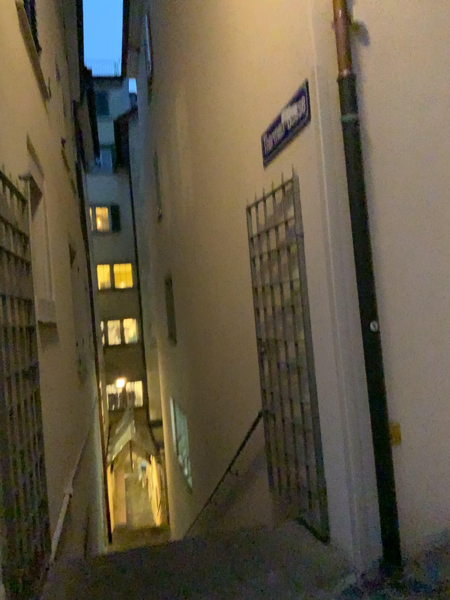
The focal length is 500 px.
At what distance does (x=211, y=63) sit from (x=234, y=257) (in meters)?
1.73

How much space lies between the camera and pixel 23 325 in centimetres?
258

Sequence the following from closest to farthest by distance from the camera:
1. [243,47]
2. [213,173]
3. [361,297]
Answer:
[361,297] → [243,47] → [213,173]

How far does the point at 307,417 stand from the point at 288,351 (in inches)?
18.9

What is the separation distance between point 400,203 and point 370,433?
130 cm

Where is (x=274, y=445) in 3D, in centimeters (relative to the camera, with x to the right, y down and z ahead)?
(38, 115, 376)

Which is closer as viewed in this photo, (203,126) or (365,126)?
(365,126)

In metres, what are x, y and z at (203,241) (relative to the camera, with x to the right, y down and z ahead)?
(-0.20, -0.51, 4.89)

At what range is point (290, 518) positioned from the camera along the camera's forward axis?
324 centimetres

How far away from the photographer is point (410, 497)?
2746 millimetres

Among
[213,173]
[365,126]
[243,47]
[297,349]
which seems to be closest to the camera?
[365,126]

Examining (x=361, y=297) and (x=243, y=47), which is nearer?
(x=361, y=297)

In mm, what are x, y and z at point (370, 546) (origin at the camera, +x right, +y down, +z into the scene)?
(741, 1279, 2518)

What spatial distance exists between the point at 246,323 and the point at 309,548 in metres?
2.22

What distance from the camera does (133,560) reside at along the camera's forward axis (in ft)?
9.41

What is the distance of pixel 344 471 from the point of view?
262 cm

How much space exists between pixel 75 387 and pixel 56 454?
128 centimetres

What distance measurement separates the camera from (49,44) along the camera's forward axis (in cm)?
433

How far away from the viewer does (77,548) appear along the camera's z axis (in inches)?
126

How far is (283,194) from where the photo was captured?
3195 millimetres

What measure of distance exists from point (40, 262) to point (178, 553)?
262cm

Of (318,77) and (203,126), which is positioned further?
(203,126)

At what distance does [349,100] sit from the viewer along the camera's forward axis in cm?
259
